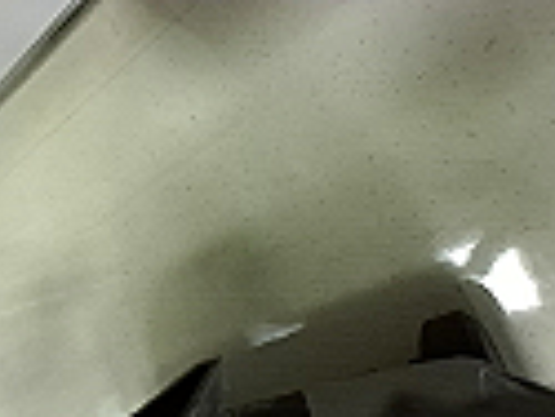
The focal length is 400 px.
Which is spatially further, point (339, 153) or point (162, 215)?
point (162, 215)

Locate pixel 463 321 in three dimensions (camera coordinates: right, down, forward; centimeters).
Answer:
(21.6, 13.1, 45.7)

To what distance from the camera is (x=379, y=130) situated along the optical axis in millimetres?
616

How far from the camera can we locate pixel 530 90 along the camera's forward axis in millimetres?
526

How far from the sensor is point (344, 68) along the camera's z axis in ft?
2.075

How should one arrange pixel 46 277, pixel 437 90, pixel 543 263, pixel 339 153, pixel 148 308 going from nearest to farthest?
pixel 543 263 < pixel 437 90 < pixel 339 153 < pixel 148 308 < pixel 46 277

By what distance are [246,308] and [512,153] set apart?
19.67 inches

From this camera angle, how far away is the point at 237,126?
72.0cm

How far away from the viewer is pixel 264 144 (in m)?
0.700

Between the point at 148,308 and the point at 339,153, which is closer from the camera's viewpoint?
the point at 339,153

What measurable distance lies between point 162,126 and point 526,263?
2.166 feet

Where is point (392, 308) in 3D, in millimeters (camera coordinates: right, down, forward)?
(181, 156, 621)

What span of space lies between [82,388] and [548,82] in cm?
109.5

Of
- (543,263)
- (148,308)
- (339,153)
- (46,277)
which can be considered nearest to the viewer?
(543,263)

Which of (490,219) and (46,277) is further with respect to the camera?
(46,277)

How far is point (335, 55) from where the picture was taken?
637 millimetres

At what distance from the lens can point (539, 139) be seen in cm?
52.4

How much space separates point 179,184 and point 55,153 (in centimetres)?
35.0

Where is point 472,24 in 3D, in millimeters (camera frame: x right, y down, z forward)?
(273, -258, 550)

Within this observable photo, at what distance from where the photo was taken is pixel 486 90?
549mm

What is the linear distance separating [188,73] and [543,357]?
72.8 cm

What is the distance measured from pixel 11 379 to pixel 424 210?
3.720ft

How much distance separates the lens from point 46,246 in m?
0.964
